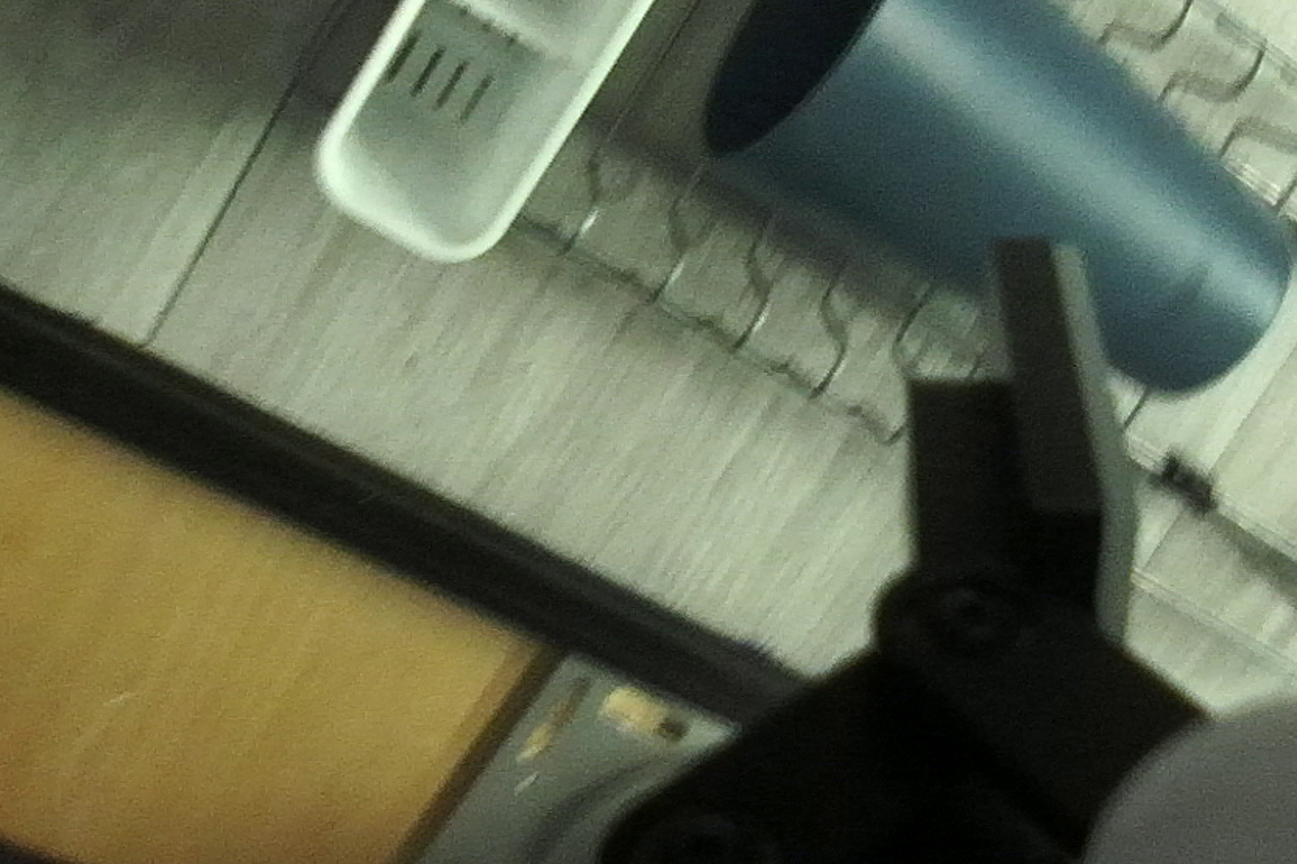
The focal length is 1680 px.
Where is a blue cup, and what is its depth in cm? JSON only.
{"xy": [918, 103], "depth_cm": 39.3}
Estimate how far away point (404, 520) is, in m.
0.499
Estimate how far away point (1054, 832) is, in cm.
9.4
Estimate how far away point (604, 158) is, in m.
0.482
